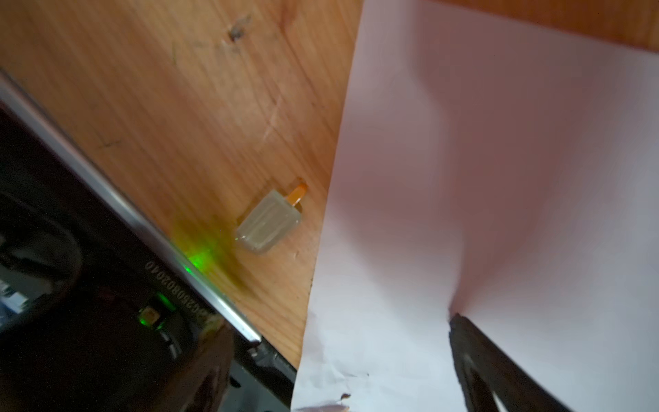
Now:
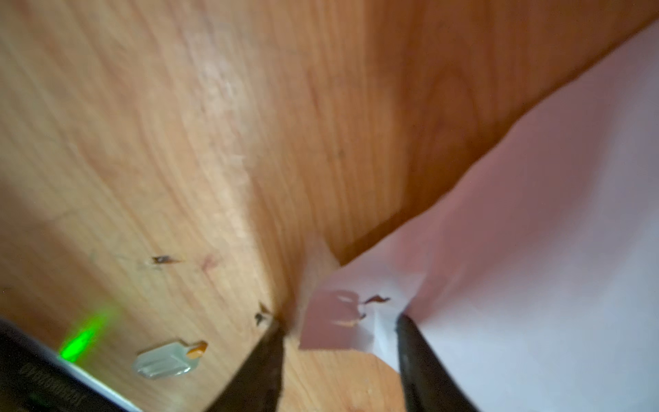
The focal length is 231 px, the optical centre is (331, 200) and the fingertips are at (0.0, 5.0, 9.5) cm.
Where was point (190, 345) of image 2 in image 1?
[289, 192]
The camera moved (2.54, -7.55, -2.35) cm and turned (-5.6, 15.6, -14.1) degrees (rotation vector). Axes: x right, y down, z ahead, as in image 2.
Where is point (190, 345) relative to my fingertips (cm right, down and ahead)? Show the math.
In image 1: (289, 192)
Lens distortion: small
Without the rotation = (289, 192) rotated by (5.6, -15.6, 14.1) degrees = (225, 148)
Shift in y = 148 - 345 = -197 px
Pixels from centre = 148 - 200 = -52 px
Depth = (focal length * move down - pixels from centre * move ahead) / shift = (231 * (-7.55) - (-52) * (-2.35)) / (-197) = (-1744.05 - 122.2) / (-197) = -1866.25 / (-197) = 9.5 cm
Right of the camera: about -5.8 cm
Down from the camera: about 5.6 cm
From the fingertips = (right, down, depth) - fingertips = (-5.8, 5.6, 9.5) - (0.0, 5.0, 9.5) = (-5.8, 0.6, 0.0) cm
Between the fingers? no
